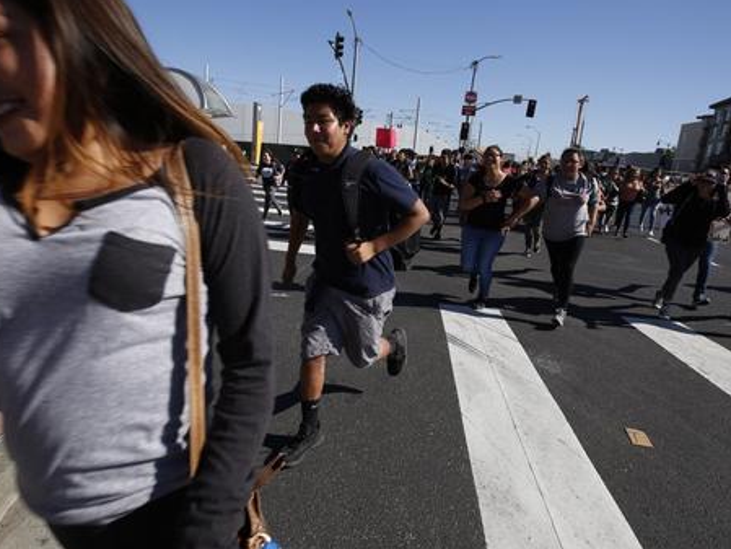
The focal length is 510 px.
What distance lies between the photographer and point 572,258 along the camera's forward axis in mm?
5653

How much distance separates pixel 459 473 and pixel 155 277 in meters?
2.51

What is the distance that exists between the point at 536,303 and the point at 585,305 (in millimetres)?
725

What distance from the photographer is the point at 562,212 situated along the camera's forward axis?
562 centimetres

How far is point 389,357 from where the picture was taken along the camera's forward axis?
392 cm

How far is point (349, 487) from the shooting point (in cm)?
269

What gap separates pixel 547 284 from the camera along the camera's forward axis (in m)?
7.70

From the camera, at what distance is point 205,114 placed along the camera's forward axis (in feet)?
3.24

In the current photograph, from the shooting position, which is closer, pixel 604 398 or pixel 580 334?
pixel 604 398

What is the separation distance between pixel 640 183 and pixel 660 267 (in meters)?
4.91

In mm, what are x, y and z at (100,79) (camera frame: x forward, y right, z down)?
(839, -446, -329)

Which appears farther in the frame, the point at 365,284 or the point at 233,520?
the point at 365,284

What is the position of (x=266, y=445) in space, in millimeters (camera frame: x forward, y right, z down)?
(3002, -587, 1009)

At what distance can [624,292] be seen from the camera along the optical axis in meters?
7.69

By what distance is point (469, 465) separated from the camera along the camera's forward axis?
2.97m

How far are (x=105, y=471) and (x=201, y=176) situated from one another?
555 mm

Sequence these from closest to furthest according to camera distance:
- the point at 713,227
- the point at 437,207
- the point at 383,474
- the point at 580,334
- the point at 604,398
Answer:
1. the point at 383,474
2. the point at 604,398
3. the point at 580,334
4. the point at 713,227
5. the point at 437,207

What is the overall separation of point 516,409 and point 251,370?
319 cm

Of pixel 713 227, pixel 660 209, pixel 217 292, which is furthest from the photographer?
pixel 660 209

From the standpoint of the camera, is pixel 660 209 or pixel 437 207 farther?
pixel 660 209

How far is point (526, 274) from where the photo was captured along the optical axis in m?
8.27

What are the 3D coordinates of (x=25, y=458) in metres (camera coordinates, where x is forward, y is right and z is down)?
(0.95, -0.64, 0.34)

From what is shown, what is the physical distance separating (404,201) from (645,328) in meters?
4.53
